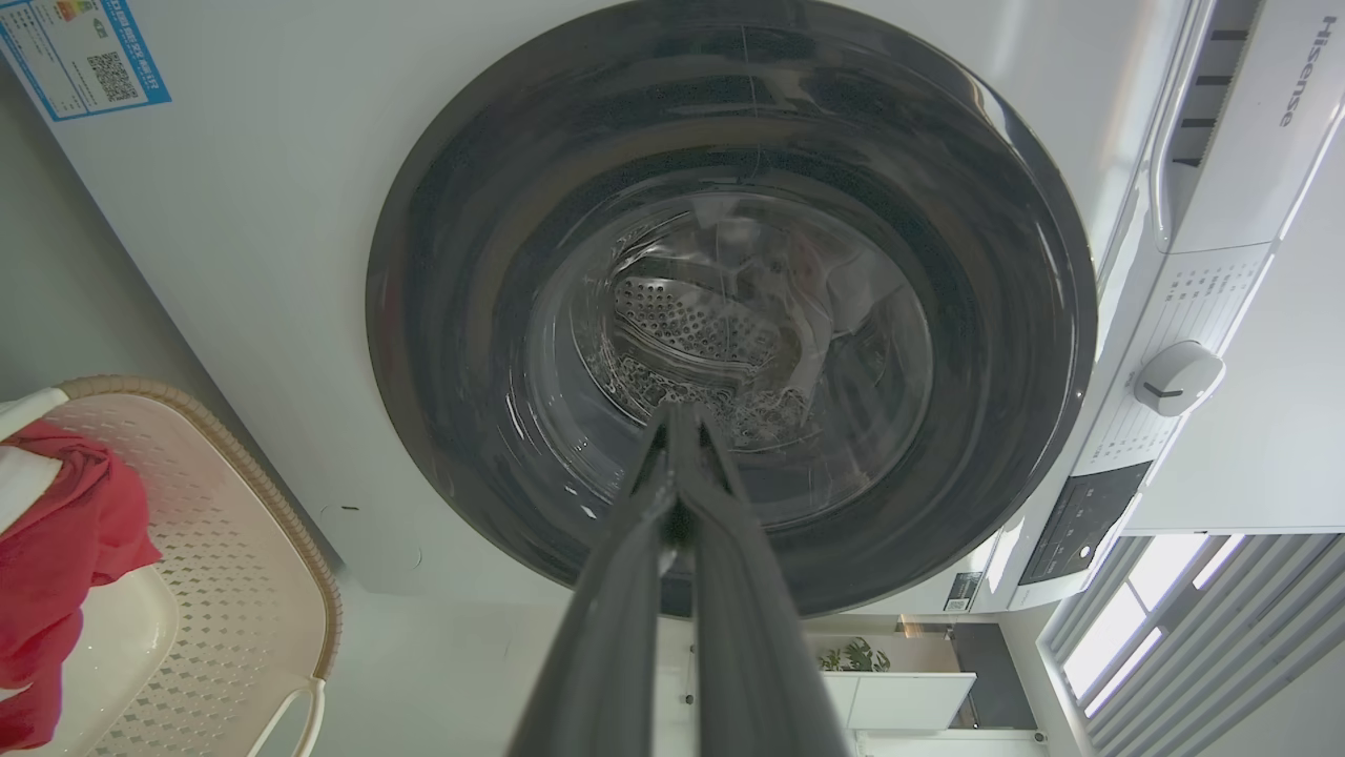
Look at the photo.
Q1. gripper aperture needed for the white control knob in cm? Just the number.
A1. 5

Q2. So how far away from us is the white control knob in this picture in cm? Just the number.
A2. 30

